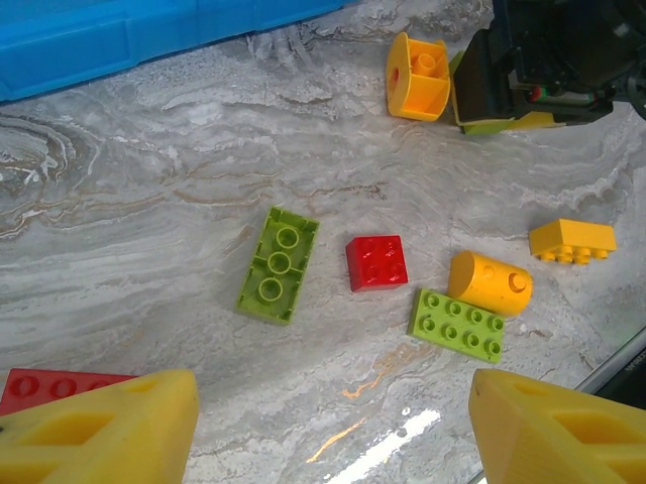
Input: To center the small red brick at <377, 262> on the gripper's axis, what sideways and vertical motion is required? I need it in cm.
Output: right: 2.7, down: 4.6
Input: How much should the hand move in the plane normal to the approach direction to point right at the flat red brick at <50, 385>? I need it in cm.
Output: left: 13.1, down: 6.7
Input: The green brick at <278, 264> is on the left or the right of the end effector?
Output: left
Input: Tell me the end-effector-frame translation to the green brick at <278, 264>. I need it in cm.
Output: left: 3.2, down: 4.0, forward: 13.4
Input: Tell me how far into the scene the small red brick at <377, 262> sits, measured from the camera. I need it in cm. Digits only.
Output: 24.7
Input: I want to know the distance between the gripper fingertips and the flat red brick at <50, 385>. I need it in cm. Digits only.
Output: 16.2
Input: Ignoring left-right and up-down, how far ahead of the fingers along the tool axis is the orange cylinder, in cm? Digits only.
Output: 14.7
